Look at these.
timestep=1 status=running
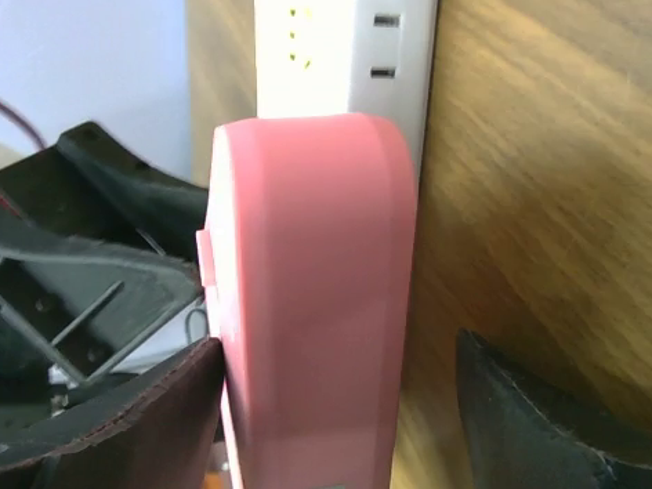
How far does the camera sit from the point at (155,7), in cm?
56.3
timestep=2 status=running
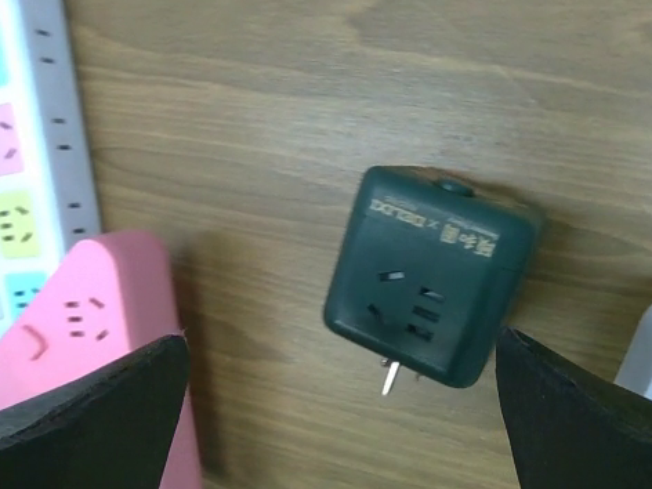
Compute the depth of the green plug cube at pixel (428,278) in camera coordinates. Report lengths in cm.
16.3
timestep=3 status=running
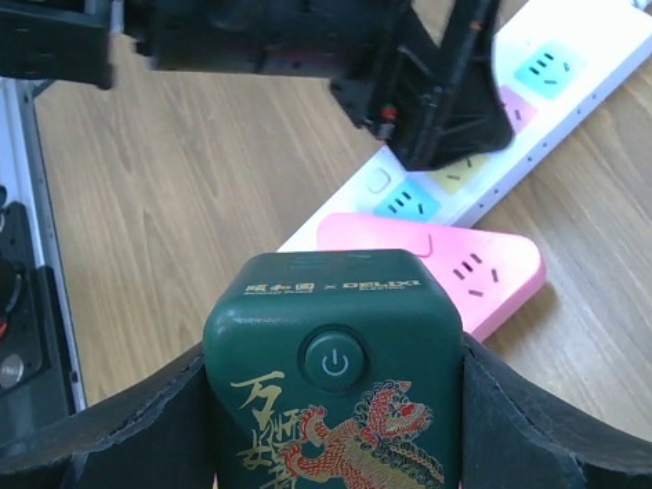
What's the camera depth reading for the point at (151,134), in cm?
54.0
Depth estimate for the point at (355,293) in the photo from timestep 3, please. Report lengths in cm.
11.7
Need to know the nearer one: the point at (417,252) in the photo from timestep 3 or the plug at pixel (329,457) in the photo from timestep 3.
plug at pixel (329,457) in the photo from timestep 3
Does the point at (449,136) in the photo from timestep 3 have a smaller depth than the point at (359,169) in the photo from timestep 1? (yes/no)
No
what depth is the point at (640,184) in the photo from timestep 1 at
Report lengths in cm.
9.1
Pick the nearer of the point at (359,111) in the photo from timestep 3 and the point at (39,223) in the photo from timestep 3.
point at (359,111) in the photo from timestep 3
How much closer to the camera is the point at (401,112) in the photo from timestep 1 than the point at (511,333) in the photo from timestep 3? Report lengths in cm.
18.0
